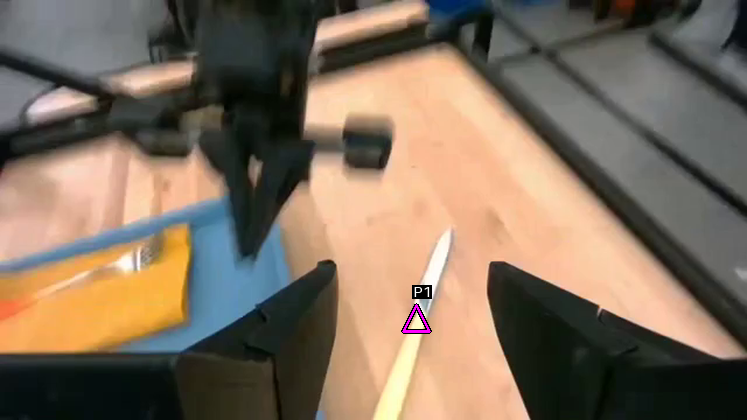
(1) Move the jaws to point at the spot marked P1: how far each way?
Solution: It needs 0.028 m right and 0.159 m down.
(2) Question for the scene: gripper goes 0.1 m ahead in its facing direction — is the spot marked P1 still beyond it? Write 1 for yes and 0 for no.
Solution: 1
